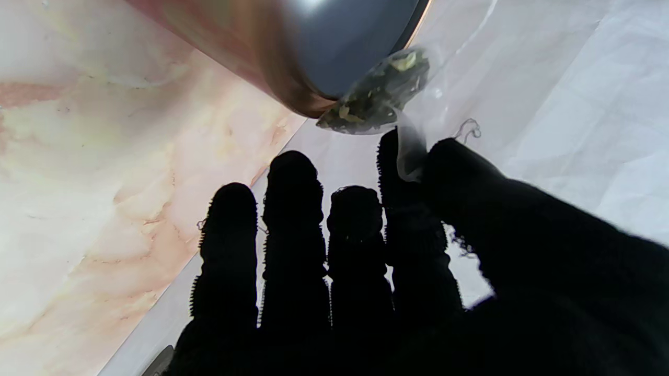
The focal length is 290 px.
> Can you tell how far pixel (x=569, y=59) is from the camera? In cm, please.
Maybe 34.1 centimeters.
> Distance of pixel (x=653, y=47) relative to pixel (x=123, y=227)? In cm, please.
Straight line: 59.5 centimeters.
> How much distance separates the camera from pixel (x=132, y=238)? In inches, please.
I'd say 10.9 inches.
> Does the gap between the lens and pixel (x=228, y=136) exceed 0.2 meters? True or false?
True.
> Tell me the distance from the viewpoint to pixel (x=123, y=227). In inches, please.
10.4 inches, roughly.
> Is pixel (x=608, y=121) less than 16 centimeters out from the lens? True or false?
False.
